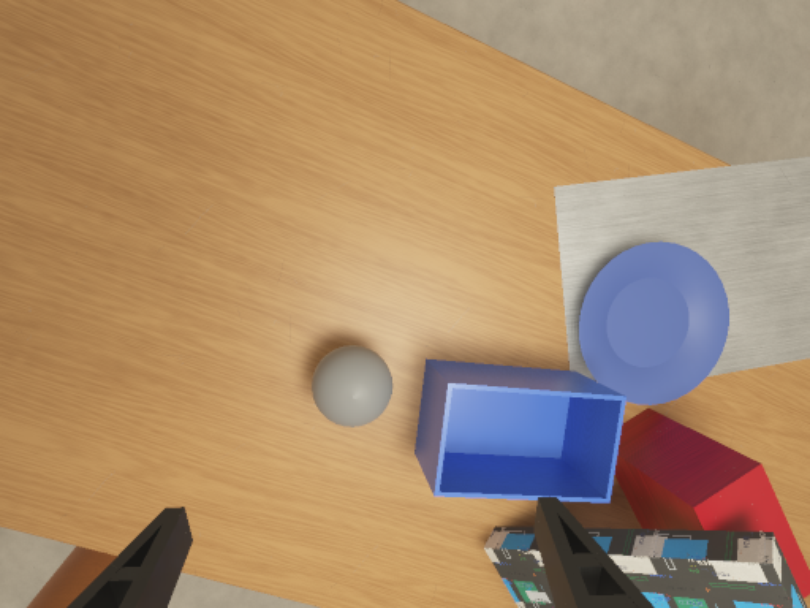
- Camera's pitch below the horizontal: 79 deg
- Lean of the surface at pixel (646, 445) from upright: 0 deg
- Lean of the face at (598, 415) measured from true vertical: 0 deg
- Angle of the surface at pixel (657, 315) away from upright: 90 deg
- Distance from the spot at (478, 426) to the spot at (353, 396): 15 centimeters
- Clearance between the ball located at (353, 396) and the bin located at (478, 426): 3 centimeters
